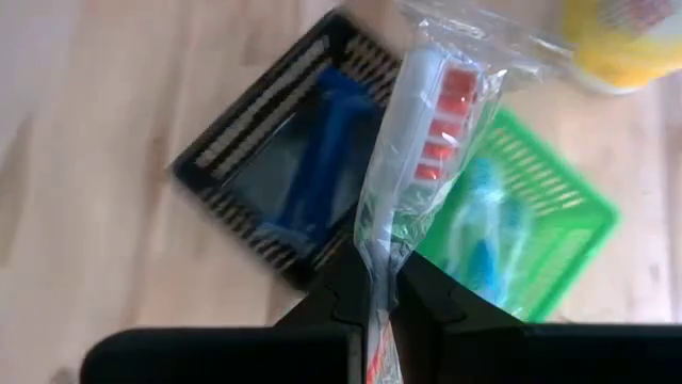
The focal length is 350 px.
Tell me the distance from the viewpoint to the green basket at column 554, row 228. 233 mm
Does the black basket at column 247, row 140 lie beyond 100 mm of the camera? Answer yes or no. Yes
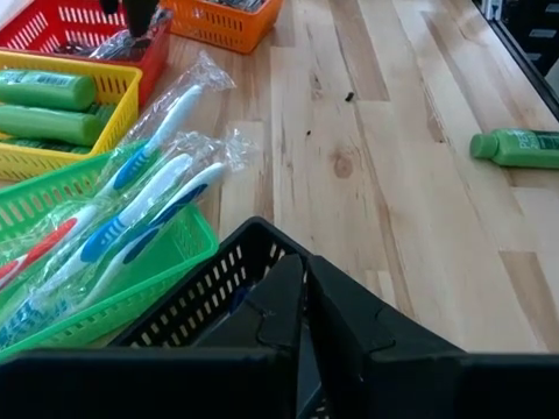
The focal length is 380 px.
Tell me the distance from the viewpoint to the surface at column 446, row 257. 308 mm
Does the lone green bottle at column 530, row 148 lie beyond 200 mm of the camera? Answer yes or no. Yes
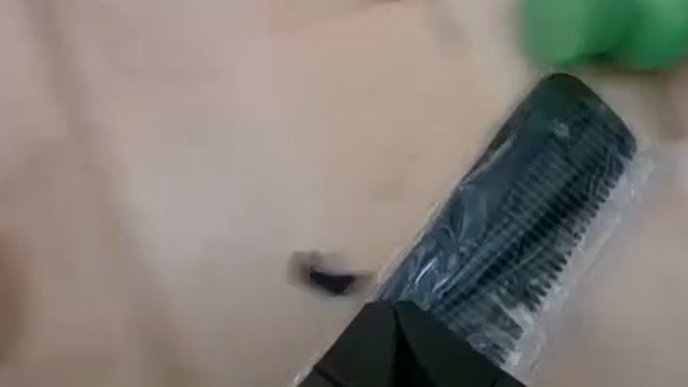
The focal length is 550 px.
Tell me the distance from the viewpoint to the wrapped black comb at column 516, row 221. 109 mm
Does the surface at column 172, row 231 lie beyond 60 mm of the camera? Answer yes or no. Yes
